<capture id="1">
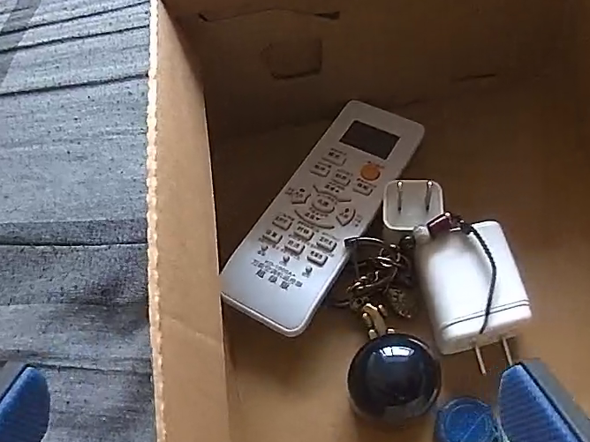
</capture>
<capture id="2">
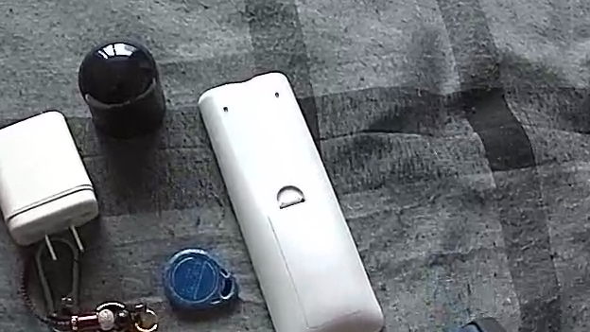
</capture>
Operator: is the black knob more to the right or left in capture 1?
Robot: right
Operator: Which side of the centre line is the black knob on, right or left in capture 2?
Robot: left
